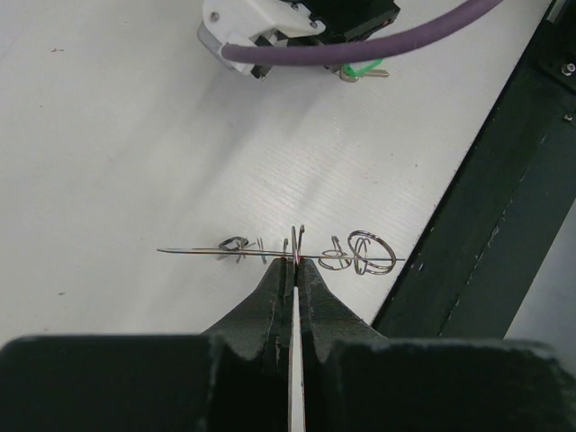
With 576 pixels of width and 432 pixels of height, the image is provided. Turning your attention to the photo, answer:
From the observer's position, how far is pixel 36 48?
1.275 ft

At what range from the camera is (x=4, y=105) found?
0.382m

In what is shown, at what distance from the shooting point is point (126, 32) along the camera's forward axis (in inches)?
15.62

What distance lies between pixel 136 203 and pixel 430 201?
29.9 centimetres

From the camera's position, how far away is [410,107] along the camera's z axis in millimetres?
415

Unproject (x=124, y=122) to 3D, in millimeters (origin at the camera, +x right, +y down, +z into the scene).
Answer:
(-160, -92, 390)

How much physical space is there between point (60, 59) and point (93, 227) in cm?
16.9

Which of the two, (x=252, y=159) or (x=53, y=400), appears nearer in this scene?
(x=53, y=400)

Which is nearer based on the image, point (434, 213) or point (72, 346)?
point (72, 346)

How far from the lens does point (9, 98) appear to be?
1.257 ft

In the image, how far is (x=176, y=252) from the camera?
0.384 meters

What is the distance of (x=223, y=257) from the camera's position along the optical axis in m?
0.387

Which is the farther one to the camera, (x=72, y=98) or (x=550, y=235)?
(x=550, y=235)

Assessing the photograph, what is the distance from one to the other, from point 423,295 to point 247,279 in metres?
0.183

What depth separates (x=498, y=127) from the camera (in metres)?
0.422

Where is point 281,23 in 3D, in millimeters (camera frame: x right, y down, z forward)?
(-4, -124, 252)

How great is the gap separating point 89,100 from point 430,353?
43.0 centimetres

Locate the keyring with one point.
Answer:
(343, 264)
